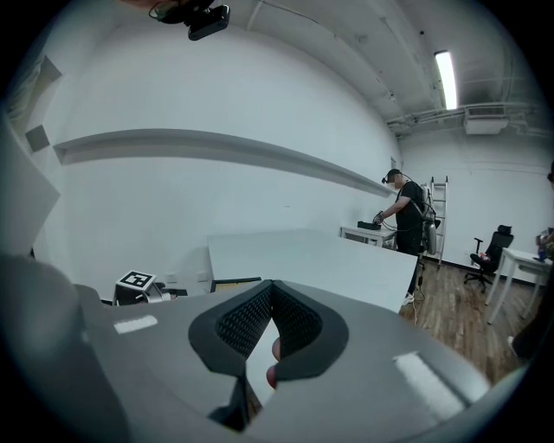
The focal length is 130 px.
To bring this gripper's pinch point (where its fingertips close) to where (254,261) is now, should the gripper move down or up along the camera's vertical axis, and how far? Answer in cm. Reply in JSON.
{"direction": "down", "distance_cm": 13.3}

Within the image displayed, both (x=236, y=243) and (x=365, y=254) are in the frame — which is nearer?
(x=365, y=254)

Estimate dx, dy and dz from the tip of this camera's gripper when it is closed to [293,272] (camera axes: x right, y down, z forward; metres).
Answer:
(0.064, 0.149, 0.348)

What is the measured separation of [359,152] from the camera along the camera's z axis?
4.728 feet

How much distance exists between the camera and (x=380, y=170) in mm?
1758

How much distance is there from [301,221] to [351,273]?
0.882 meters

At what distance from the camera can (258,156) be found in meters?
1.037

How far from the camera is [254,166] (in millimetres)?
1034

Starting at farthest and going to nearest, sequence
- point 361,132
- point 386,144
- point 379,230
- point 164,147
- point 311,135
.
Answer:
1. point 386,144
2. point 361,132
3. point 379,230
4. point 311,135
5. point 164,147

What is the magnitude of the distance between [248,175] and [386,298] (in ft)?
3.582

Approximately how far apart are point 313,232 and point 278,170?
0.651m

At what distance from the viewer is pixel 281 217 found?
119.4 centimetres

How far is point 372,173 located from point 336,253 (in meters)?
1.692

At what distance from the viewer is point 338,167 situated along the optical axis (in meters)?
1.326

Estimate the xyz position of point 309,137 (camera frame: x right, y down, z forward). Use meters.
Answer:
(0.295, -0.742, 1.070)

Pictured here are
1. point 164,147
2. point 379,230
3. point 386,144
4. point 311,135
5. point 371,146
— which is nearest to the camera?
point 164,147

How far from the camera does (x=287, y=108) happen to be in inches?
37.29

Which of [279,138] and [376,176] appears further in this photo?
[376,176]

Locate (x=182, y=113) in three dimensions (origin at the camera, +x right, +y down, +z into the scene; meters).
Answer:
(-0.637, -0.699, 0.618)

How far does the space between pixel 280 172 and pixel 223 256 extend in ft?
2.875

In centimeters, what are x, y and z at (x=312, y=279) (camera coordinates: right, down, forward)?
(11.9, 21.0, 41.5)

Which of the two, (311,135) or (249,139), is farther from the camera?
(311,135)

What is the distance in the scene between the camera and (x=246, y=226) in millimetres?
1055

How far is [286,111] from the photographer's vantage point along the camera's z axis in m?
0.944

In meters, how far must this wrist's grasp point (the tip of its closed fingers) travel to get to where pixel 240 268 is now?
0.403

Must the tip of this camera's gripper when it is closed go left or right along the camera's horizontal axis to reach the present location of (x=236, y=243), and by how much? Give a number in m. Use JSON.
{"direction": "left", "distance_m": 0.238}

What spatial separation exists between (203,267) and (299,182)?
1.143 meters
